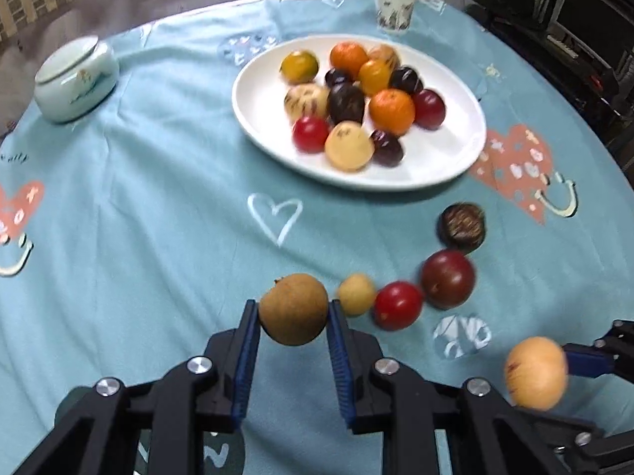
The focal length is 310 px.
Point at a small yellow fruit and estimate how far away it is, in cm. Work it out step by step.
Pixel: (355, 294)
Edge pixels: (348, 276), (366, 312)
Apparent size = sqrt((366 - 348)^2 + (312 - 276)^2) = 40 px
Actual size: about 2.6 cm
Distance = focal length * actual size / apparent size = 310 * 2.6 / 40 = 20.1 cm
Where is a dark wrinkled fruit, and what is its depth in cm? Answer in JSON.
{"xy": [462, 226], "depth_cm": 20.6}
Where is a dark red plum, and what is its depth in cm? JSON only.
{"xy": [448, 278], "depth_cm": 17.5}
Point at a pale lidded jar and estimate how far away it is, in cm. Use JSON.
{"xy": [74, 81], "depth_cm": 28.5}
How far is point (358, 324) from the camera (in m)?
0.192
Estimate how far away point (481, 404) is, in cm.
5.5
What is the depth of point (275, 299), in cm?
11.1
